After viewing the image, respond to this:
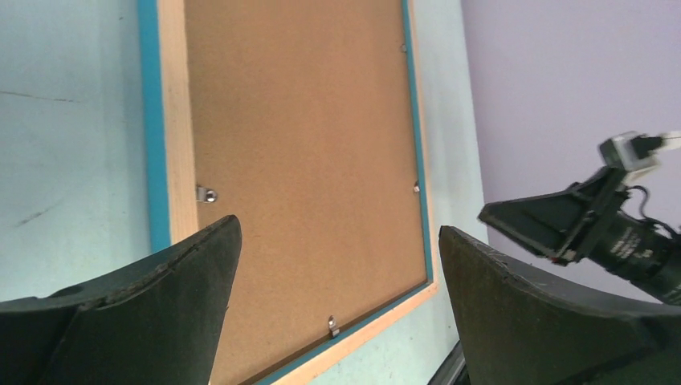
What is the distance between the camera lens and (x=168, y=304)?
88 mm

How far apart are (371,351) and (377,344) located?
0.014 metres

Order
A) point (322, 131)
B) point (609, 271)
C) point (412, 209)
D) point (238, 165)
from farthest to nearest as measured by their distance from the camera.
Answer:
point (412, 209) > point (609, 271) > point (322, 131) > point (238, 165)

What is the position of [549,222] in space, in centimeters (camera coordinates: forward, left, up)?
(33.1, -20.1, -2.8)

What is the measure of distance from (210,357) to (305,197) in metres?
0.166

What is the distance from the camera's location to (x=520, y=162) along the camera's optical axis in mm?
719

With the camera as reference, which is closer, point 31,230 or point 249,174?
point 31,230

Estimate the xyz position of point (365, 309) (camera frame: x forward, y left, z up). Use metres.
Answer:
(0.326, -0.022, -0.109)

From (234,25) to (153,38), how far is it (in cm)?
6.6

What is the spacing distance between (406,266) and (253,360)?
0.750 feet

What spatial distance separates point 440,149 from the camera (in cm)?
54.0

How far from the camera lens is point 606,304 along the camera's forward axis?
0.221 feet

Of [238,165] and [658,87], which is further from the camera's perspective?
[658,87]

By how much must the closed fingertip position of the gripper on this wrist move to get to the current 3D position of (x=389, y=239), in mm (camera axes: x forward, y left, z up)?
(227, -54, -32)

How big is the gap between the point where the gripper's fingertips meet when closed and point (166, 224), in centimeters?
8.9

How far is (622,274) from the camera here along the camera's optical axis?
13.10 inches

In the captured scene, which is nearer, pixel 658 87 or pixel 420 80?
pixel 420 80

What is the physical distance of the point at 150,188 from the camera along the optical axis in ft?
0.577

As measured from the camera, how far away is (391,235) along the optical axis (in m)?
0.382

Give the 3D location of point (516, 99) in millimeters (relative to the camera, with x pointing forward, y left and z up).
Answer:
(715, -364, 198)

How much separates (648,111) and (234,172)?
0.730 meters

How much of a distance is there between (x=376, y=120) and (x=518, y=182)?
1.597 feet

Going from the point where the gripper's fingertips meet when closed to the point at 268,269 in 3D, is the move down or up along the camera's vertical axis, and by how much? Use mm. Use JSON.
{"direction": "down", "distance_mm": 34}

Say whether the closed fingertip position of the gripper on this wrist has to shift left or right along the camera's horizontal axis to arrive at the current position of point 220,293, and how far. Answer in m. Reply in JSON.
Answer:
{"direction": "left", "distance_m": 0.043}

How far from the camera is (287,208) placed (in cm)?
25.6

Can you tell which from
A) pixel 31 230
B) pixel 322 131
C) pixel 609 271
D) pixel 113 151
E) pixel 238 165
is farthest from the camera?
pixel 609 271

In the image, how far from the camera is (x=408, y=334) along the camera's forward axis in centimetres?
39.9
